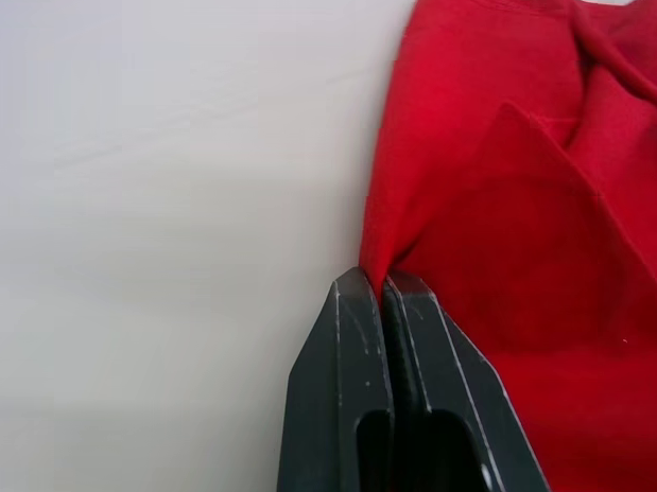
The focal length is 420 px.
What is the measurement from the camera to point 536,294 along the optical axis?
0.089 meters

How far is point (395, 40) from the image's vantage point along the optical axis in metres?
0.152

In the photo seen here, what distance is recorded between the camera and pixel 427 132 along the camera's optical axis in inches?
4.36

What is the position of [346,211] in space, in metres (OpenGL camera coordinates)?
(0.005, 0.009, -0.112)

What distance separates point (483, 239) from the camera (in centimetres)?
9.6

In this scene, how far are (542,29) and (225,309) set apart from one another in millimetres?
151

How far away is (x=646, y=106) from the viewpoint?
0.437 ft

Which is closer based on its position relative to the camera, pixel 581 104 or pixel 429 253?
pixel 429 253

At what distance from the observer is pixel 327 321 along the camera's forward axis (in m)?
0.068

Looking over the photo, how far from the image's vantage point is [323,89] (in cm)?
13.4

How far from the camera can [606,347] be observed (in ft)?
0.284

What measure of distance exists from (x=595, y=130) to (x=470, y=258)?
0.066 metres

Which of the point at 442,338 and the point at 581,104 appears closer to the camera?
the point at 442,338

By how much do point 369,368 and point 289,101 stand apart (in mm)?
96

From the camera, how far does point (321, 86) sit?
0.135 metres

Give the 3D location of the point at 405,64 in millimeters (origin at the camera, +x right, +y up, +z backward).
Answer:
(25, 59, -135)

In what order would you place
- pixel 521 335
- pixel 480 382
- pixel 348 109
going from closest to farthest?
pixel 480 382, pixel 521 335, pixel 348 109

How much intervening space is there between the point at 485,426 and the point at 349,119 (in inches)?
3.79

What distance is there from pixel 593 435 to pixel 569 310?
0.024m

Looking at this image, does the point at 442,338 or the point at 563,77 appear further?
the point at 563,77

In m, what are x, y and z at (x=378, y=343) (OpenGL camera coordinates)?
(0.008, -0.015, -0.064)

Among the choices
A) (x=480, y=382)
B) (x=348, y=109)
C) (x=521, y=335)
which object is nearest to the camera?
(x=480, y=382)

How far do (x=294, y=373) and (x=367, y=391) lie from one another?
1.2 centimetres
